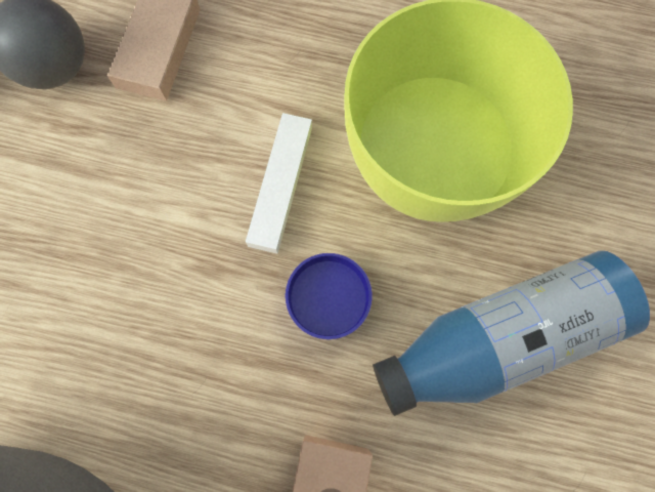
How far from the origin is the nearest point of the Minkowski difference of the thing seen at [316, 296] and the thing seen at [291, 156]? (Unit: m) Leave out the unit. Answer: 0.017
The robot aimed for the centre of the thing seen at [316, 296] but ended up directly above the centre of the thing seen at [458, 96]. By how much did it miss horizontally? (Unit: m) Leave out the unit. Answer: 0.122
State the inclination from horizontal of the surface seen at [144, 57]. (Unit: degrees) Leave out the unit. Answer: 0
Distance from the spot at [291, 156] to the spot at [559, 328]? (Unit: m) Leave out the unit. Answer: 0.187
